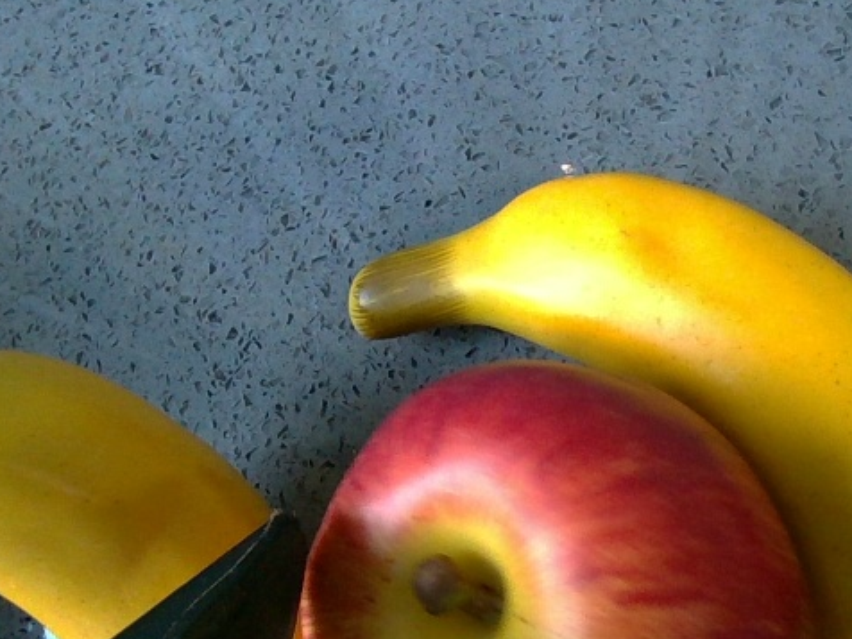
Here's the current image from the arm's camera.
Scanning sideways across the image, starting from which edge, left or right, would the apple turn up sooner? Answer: right
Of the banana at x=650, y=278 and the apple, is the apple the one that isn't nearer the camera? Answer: no
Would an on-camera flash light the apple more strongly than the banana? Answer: yes
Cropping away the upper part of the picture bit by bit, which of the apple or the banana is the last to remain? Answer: the apple
